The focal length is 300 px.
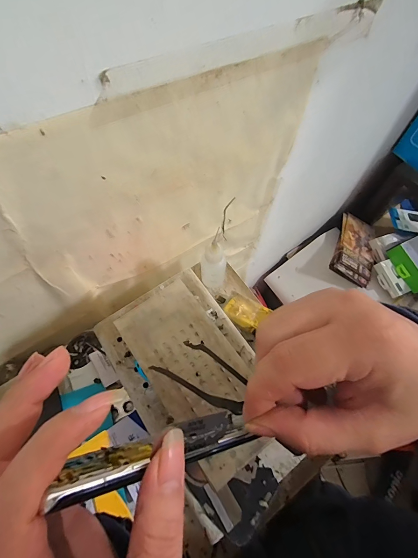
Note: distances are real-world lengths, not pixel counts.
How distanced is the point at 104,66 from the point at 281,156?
1.051 feet

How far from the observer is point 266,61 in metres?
0.31

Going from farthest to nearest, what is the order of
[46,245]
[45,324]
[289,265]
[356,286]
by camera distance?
1. [289,265]
2. [356,286]
3. [45,324]
4. [46,245]

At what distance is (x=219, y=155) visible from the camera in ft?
1.25

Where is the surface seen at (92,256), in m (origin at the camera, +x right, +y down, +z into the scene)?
(-0.155, -0.032, 0.396)

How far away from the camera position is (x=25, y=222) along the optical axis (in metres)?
0.30

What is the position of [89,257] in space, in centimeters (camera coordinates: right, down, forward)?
(-15.9, -2.9, 39.6)

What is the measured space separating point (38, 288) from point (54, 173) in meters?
0.17

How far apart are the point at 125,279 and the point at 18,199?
0.23 m

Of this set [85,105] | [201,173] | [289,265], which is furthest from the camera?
[289,265]

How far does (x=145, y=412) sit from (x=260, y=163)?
14.77 inches

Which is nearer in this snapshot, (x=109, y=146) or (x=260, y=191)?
(x=109, y=146)

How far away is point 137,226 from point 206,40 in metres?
0.23

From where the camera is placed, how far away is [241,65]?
0.30 m

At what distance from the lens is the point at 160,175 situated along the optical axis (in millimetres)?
353

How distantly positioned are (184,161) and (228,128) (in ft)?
0.22

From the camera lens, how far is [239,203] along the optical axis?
515 mm

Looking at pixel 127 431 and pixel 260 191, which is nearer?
pixel 127 431

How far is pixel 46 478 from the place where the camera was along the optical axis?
0.12 meters

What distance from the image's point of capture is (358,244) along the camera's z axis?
888 mm

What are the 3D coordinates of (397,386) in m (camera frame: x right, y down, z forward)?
(0.086, 0.049, 0.137)

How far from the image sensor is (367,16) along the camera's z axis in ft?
1.15

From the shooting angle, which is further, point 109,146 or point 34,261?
point 34,261
